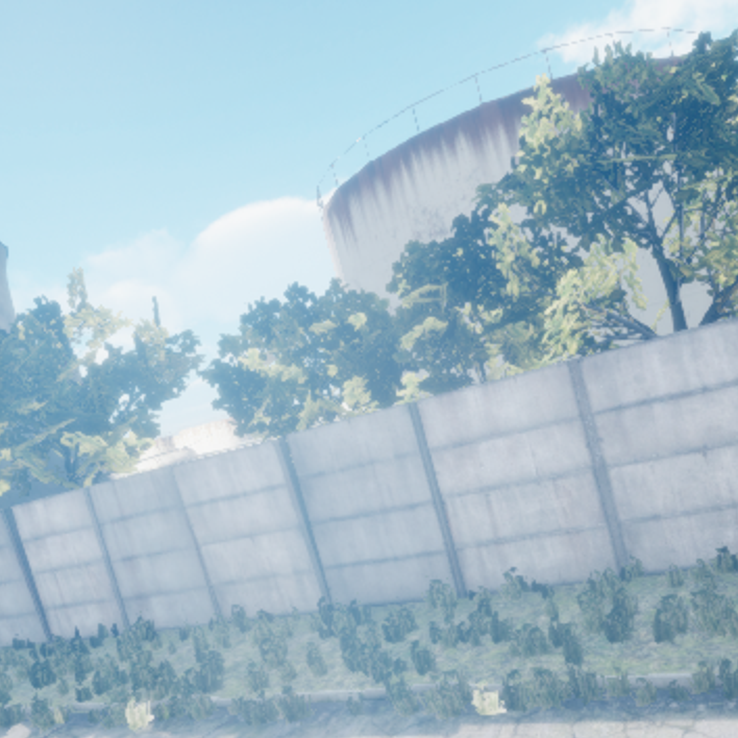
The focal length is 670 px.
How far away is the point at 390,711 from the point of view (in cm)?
813

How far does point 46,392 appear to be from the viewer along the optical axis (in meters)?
17.4

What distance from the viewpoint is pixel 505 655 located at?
8939 mm

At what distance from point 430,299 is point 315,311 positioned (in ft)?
19.8

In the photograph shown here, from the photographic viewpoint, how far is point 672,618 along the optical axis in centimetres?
838

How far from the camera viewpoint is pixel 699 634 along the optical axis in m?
8.09

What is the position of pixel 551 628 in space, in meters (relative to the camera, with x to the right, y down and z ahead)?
(2.51, 3.61, 8.77)

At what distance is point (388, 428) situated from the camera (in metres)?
12.4

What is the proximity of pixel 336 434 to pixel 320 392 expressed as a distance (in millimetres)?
8632

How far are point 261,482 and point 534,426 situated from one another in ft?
18.4

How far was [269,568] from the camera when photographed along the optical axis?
44.7 ft

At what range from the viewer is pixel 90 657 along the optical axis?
1442 centimetres

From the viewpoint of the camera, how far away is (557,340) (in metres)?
14.3

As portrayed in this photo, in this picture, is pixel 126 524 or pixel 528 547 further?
pixel 126 524

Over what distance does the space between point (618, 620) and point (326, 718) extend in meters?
4.19

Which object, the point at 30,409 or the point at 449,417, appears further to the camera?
the point at 30,409

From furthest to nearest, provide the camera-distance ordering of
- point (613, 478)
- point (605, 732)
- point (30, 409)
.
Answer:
point (30, 409), point (613, 478), point (605, 732)

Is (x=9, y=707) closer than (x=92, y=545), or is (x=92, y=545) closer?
(x=9, y=707)

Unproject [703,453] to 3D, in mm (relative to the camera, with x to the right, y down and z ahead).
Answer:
(5159, 1369, 10172)

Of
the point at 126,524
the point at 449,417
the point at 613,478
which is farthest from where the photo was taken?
the point at 126,524

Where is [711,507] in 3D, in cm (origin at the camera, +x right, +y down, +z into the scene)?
(534, 222, 1015)

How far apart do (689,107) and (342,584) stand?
10531mm

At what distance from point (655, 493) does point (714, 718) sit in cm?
461
